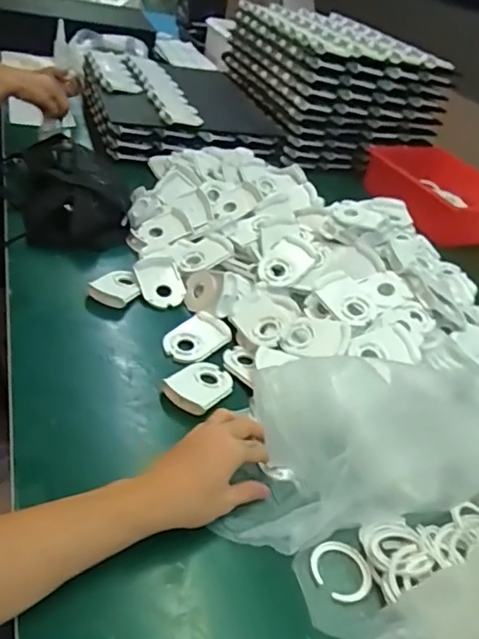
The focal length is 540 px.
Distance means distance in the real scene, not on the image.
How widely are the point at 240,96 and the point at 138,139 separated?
502 millimetres

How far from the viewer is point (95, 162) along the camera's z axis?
90.2 cm

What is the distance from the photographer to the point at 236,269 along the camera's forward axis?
0.782 m

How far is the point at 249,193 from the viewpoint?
3.077 feet

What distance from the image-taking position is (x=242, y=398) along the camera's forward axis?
61.0 cm

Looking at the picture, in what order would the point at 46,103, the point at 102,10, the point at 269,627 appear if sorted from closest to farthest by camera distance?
the point at 269,627 → the point at 46,103 → the point at 102,10

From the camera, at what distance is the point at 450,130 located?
1.384m

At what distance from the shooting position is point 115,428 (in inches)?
20.97

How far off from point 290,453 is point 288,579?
0.439ft

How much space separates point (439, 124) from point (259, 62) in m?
0.452

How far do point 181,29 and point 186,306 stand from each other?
2.005 meters

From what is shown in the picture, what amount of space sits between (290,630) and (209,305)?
378 millimetres

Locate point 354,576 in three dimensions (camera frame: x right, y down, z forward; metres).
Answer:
(0.097, 0.219, 0.467)

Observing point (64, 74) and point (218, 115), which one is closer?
point (64, 74)

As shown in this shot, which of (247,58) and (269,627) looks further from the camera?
(247,58)

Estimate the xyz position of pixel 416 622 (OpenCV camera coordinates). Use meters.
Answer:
(0.127, 0.219, 0.399)

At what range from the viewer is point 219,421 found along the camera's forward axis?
0.507 metres

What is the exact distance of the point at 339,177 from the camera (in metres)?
1.351

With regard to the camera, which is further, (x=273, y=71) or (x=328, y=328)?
(x=273, y=71)

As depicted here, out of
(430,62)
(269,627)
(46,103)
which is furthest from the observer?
(430,62)

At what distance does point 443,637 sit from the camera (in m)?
0.397

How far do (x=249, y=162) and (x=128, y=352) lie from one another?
506 millimetres

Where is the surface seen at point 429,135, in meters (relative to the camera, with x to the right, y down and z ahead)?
(0.442, -0.431, 1.338)
